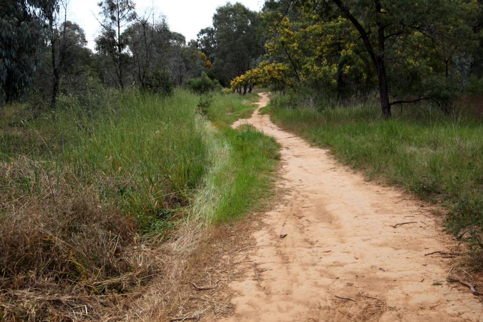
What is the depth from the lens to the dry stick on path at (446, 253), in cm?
359.2
